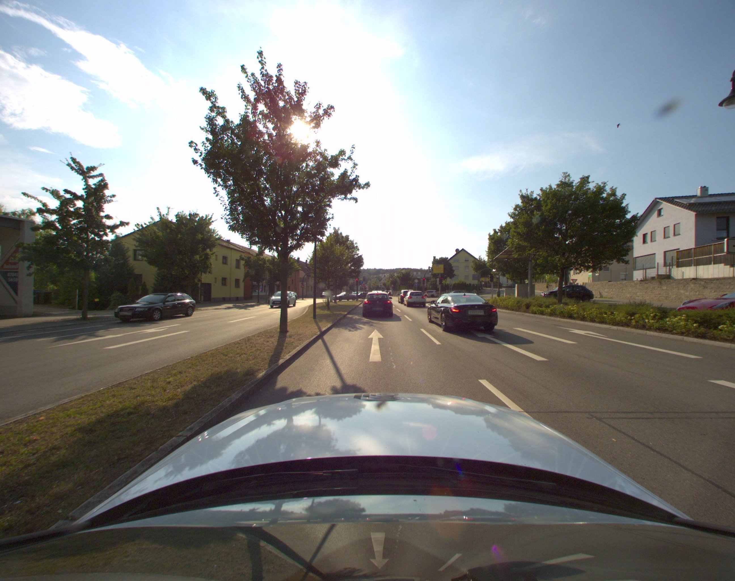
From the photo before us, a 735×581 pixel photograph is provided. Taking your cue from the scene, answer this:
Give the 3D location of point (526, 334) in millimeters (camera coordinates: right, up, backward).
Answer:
(5090, -1495, -9082)

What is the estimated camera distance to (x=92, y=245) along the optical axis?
14548 mm

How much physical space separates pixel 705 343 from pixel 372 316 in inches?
492

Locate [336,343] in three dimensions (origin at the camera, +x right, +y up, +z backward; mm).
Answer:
(-1051, -1551, -7927)

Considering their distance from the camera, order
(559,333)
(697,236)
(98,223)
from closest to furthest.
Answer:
1. (559,333)
2. (98,223)
3. (697,236)

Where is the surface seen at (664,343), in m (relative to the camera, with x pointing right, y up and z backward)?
(7.85, -1.44, -7.40)

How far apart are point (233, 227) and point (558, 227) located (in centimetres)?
1559

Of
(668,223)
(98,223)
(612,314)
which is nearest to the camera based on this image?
(612,314)

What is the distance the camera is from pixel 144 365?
5596 mm

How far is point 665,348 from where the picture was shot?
269 inches

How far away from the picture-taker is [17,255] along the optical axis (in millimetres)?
15074

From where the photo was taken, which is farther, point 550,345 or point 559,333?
point 559,333

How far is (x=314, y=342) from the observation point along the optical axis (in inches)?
312

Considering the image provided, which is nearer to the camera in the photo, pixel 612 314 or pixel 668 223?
pixel 612 314

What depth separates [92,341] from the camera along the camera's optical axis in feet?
28.2

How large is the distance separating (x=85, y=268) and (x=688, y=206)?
52132 millimetres

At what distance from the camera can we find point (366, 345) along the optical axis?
24.5ft

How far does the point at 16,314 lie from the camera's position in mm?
15023

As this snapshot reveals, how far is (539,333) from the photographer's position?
368 inches

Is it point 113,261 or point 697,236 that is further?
point 697,236

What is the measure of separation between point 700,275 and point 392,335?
33.9m

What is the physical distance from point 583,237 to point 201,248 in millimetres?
26399

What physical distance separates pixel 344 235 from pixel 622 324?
23.3 m
